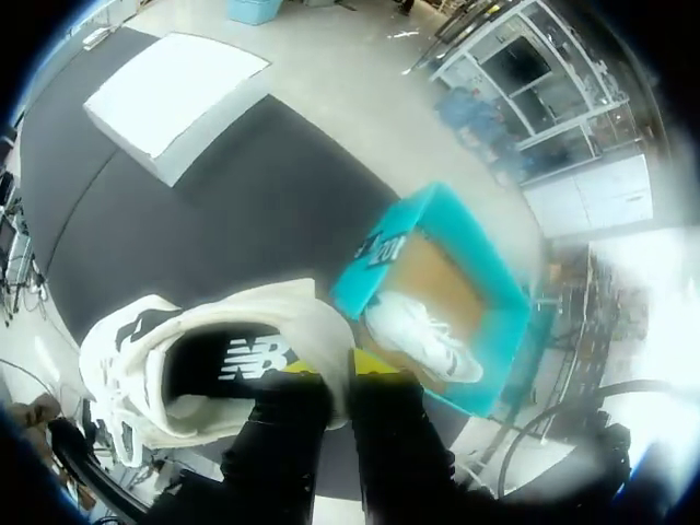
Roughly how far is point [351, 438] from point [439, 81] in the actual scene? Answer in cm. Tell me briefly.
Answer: 299.0 centimeters
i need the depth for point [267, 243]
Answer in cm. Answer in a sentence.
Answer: It's about 38.2 centimeters away.
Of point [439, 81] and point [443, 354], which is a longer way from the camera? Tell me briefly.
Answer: Probably point [439, 81].
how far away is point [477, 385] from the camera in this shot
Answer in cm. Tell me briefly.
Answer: 42.1 centimeters.
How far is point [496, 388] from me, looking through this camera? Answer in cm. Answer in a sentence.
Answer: The camera is 37.2 centimeters from point [496, 388].
